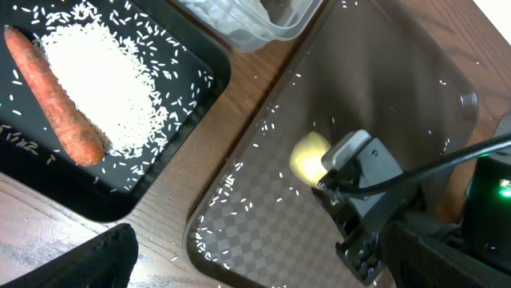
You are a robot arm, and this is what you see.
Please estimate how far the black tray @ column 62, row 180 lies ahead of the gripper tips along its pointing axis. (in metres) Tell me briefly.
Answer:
Roughly 0.126 meters.
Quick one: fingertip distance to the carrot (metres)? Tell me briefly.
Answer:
The fingertips are 0.202 meters from the carrot.
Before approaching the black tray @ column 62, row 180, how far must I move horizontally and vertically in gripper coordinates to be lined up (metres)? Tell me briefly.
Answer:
You'd move 0.178 meters left and 0.061 meters down.
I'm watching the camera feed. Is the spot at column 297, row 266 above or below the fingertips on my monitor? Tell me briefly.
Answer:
In the shot, the spot at column 297, row 266 is below the fingertips.
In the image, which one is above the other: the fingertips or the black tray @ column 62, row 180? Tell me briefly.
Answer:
The black tray @ column 62, row 180 appears above the fingertips in the image.
